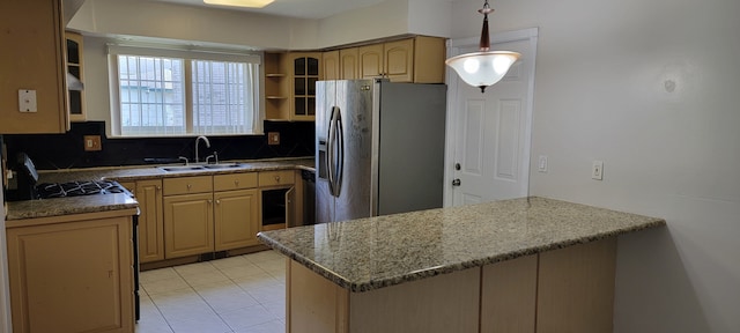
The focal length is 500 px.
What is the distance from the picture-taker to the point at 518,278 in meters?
2.35

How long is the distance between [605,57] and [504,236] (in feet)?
4.25

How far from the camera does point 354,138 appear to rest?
399 centimetres

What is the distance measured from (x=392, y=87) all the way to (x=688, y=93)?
1.93 metres

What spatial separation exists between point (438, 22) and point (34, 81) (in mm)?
2658

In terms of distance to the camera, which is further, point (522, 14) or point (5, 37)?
point (522, 14)

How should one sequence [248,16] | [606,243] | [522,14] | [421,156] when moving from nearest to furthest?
[606,243] → [522,14] → [421,156] → [248,16]

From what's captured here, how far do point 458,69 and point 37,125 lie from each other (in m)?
2.06

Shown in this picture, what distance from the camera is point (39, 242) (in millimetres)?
2584

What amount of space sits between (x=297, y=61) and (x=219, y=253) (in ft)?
6.56

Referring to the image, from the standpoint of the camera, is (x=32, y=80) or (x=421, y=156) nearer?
(x=32, y=80)

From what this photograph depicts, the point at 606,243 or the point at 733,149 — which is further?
the point at 606,243

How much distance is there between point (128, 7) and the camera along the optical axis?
4.09m

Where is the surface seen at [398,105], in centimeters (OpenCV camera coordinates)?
(22, -46, 382)

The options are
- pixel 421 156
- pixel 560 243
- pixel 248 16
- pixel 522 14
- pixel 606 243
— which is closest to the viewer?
pixel 560 243

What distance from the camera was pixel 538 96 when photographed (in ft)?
10.4

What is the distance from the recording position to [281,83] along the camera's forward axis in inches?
205

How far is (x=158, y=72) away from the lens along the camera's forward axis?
15.3 ft

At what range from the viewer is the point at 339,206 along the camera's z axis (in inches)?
167

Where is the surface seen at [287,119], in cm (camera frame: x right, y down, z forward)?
(-85, -48, 515)

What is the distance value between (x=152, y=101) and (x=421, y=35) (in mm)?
2577

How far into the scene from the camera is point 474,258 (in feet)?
6.24

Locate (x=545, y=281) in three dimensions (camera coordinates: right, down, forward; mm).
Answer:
(856, 562, 2457)
